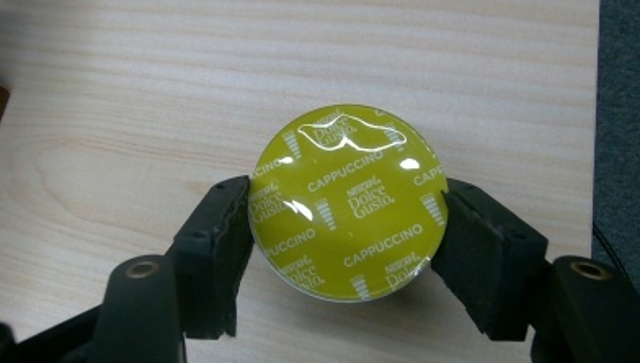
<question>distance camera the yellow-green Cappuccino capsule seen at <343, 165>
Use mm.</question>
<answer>Approximately 82 millimetres.</answer>
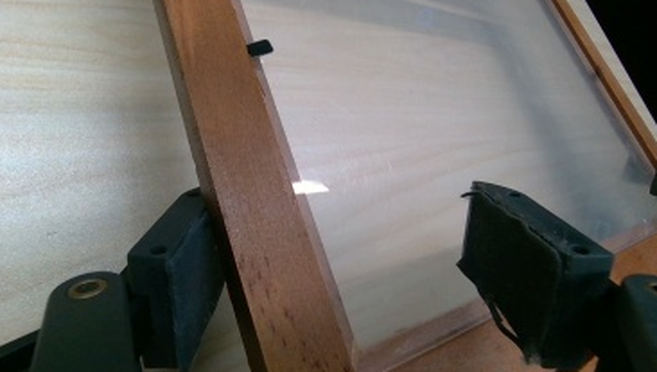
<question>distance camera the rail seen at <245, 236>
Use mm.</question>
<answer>Approximately 76 millimetres.</answer>
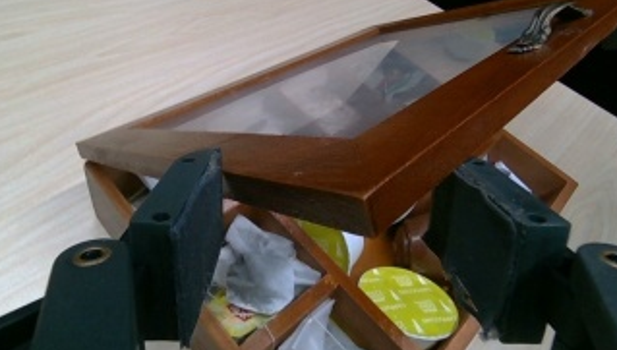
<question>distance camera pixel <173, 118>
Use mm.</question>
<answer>Approximately 245 millimetres.</answer>
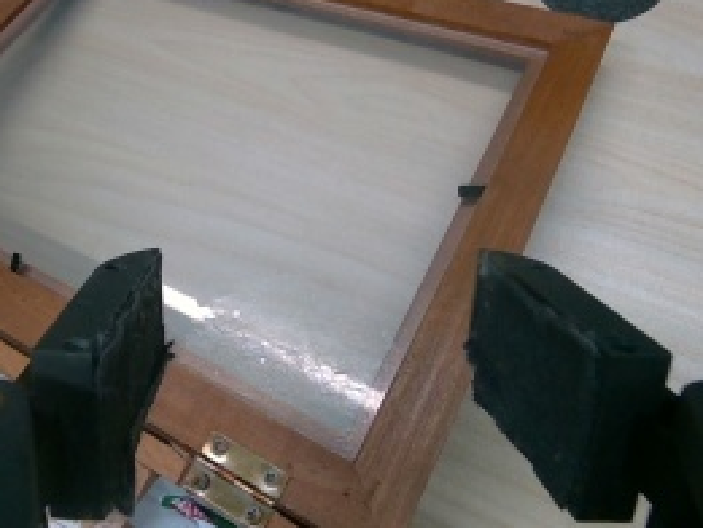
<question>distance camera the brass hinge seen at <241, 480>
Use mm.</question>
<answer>Approximately 148 millimetres.</answer>
